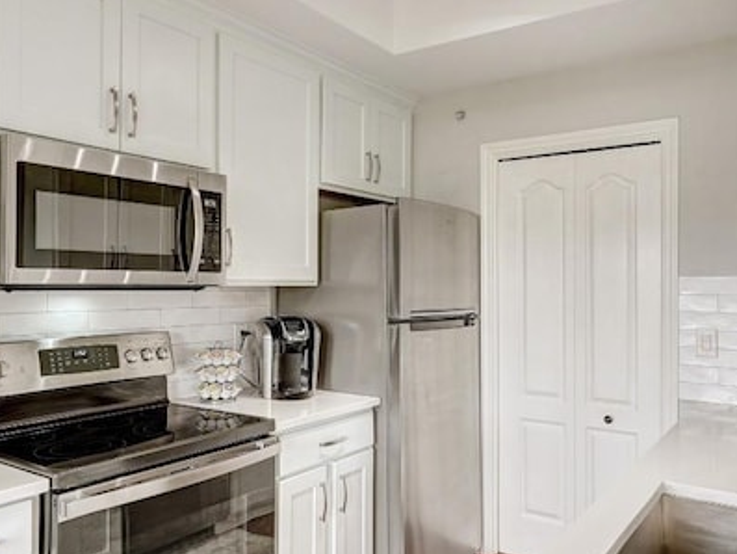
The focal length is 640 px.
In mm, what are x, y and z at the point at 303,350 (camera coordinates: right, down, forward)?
(-264, 301, 2649)

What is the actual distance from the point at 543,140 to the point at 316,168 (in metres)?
1.10

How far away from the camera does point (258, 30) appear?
2494 millimetres

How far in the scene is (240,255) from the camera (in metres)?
2.43

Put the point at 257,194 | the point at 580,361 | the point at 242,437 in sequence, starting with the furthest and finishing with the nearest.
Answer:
1. the point at 580,361
2. the point at 257,194
3. the point at 242,437

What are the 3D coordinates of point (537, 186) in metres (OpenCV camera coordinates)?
(0.82, -0.44, 3.08)

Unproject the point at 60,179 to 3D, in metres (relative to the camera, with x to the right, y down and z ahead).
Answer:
(-0.86, -0.27, 1.83)

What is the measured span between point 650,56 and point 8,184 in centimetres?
251

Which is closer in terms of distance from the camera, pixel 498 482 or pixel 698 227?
pixel 698 227

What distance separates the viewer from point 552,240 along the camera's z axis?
3033 mm

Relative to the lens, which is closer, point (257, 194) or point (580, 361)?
point (257, 194)

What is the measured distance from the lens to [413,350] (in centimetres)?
270

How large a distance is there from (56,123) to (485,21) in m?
1.62

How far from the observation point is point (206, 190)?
2.24 metres

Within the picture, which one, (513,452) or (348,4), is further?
(513,452)

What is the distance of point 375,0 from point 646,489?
7.08ft

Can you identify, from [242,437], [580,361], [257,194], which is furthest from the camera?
[580,361]

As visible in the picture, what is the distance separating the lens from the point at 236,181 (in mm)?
2412

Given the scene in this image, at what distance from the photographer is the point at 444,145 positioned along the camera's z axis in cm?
335

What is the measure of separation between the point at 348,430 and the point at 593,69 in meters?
1.95

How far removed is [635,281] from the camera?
279 cm

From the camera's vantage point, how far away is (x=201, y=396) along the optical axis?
2.51m

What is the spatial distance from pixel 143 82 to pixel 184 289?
71cm
